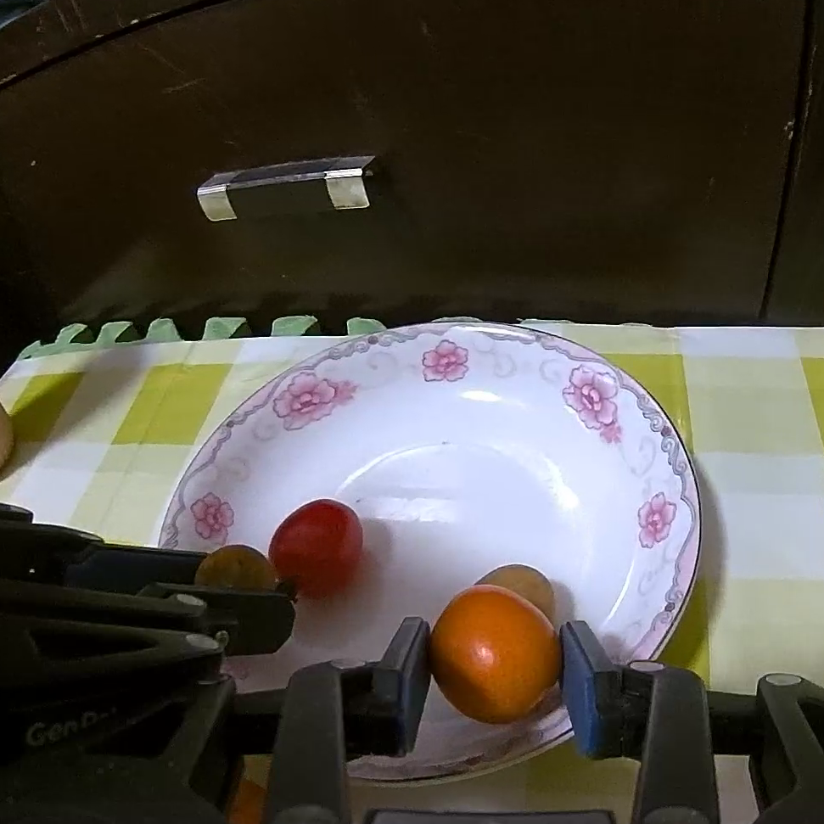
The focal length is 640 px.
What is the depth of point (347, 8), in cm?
20.1
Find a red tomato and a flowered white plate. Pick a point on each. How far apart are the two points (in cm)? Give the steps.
Red tomato: pixel (316, 544), depth ≈ 20.0 cm
Flowered white plate: pixel (476, 448), depth ≈ 24.7 cm
Offset in the image plane ≈ 6.1 cm
Depth offset = 24.7 − 20.0 = 4.7 cm
Straight-line distance = √(offset in the image plane² + depth offset²) = √(6.1² + 4.7²) = 7.7 cm
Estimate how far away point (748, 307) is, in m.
0.276
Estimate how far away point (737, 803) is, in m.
0.143
